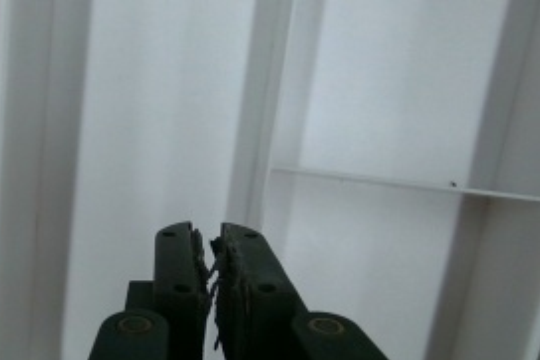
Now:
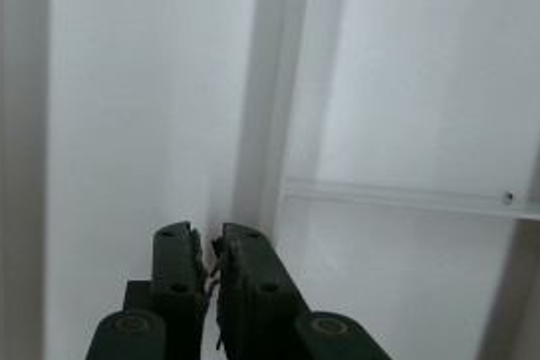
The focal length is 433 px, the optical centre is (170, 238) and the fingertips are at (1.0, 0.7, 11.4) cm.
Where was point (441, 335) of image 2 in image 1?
[403, 302]
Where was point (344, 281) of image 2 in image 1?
[322, 253]
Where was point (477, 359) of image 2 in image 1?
[433, 324]
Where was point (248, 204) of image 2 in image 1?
[242, 190]
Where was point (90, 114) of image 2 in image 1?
[115, 108]
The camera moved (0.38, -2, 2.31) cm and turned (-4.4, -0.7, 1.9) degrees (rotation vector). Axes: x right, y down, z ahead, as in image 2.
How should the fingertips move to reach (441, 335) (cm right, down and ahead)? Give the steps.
In image 1: (403, 302)
Lens distortion: small
Without the rotation = (403, 302) rotated by (4.4, 0.7, -1.9) degrees = (409, 261)
Disparity in y = 261 - 335 = -74 px
Pixels from centre = 261 - 238 = 23 px
Depth = (focal length × move down - pixels from centre × move ahead) / disparity = (433 × (-2) - 23 × 2.31) / (-74) = (-866 - 53.13) / (-74) = -919.13 / (-74) = 12.4 cm
Right of the camera = (x - centre x) × depth / focal length = (441 - 170) × 12.4 / 433 = 7.8 cm
Down from the camera = (y - centre y) × depth / focal length = (335 - 238) × 12.4 / 433 = 2.8 cm
Offset = (right, down, depth) - fingertips = (7.8, 2.8, 12.4) - (1.0, 0.7, 11.4) = (6.8, 2.1, 1.0) cm
Between the fingers? no
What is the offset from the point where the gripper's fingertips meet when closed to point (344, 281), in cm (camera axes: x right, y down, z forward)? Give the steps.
In image 1: (322, 253)
Lens distortion: small
Without the rotation = (322, 253) rotated by (4.4, 0.7, -1.9) degrees = (328, 215)
Disparity in y = 215 - 281 = -66 px
Pixels from centre = 215 - 238 = -23 px
Depth = (focal length × move down - pixels from centre × move ahead) / disparity = (433 × (-2) - (-23) × 2.31) / (-66) = (-866 - (-53.13)) / (-66) = -812.87 / (-66) = 12.3 cm
Right of the camera = (x - centre x) × depth / focal length = (344 - 170) × 12.3 / 433 = 4.9 cm
Down from the camera = (y - centre y) × depth / focal length = (281 - 238) × 12.3 / 433 = 1.2 cm
Offset = (right, down, depth) - fingertips = (4.9, 1.2, 12.3) - (1.0, 0.7, 11.4) = (3.9, 0.5, 0.9) cm
Between the fingers? maybe
